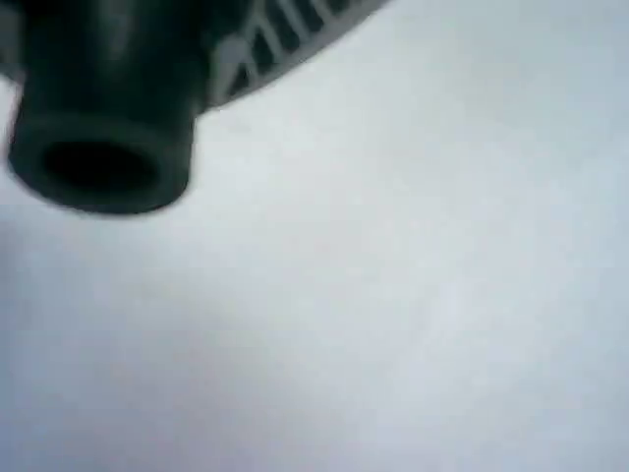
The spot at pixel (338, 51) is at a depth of 6 inches.
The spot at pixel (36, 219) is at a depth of 7 inches.
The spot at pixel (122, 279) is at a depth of 7 inches.
